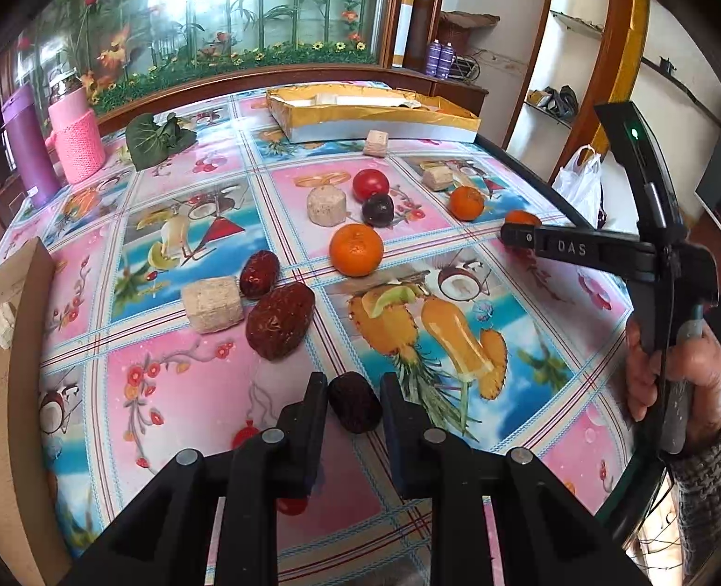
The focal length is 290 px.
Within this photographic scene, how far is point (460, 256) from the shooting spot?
0.672 feet

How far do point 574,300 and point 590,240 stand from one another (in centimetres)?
10.3

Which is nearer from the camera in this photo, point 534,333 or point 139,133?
point 534,333

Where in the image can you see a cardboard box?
(15, 364)

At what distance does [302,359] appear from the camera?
0.140 meters

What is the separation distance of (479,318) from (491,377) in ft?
0.134

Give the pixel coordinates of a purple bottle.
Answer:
(26, 145)

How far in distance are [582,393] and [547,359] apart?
36 mm

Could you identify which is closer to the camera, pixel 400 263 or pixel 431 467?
pixel 431 467

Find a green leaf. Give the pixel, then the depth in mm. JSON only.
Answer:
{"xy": [157, 138], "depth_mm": 260}

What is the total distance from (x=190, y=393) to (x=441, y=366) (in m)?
0.131

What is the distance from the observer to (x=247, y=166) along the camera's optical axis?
25.7 cm

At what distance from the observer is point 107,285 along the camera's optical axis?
0.150 meters

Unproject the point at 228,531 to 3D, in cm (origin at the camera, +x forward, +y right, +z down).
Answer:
(3.9, -2.7, 4.9)

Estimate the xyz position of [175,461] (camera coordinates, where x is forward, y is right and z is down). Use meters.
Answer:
(0.058, -0.052, 0.047)

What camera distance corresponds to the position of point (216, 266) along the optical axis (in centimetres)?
17.2

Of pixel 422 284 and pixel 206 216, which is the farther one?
pixel 206 216

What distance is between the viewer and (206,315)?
0.418 feet

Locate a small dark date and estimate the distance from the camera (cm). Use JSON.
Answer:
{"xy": [354, 407], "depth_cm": 11.3}

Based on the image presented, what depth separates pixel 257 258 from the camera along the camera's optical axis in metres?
0.157

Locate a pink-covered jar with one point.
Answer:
(76, 141)

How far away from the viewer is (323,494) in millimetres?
99
